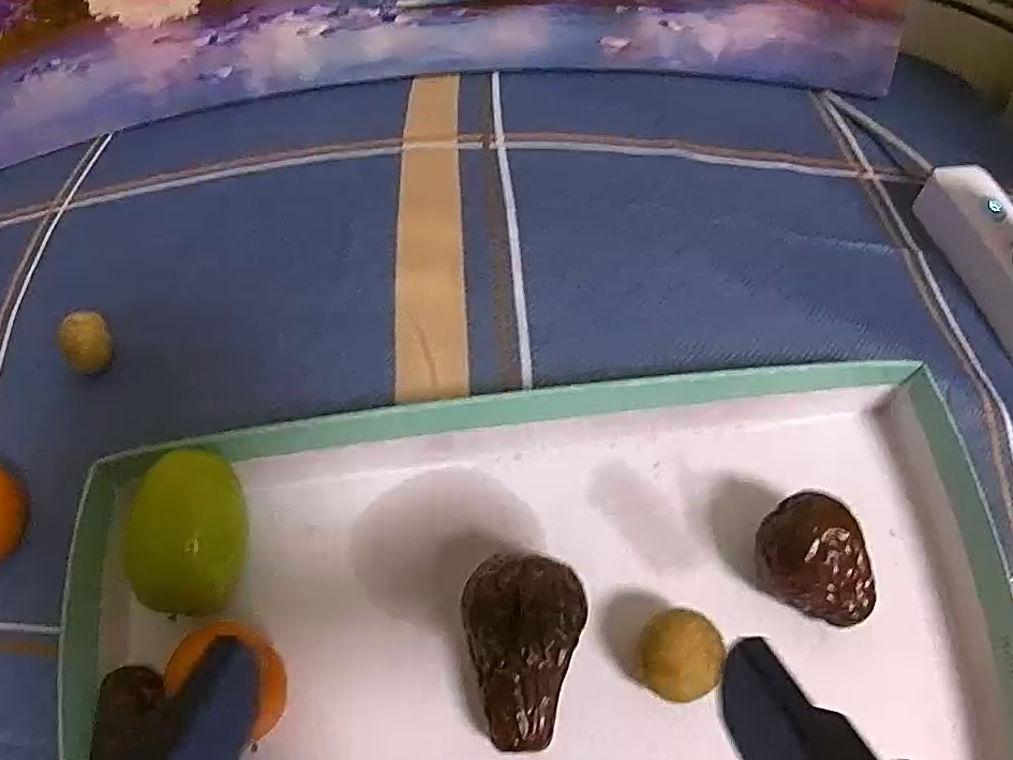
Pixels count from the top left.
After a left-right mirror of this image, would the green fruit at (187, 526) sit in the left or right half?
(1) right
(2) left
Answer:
1
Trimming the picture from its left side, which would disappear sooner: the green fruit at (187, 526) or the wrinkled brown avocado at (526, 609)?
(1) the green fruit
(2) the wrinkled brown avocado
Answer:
1
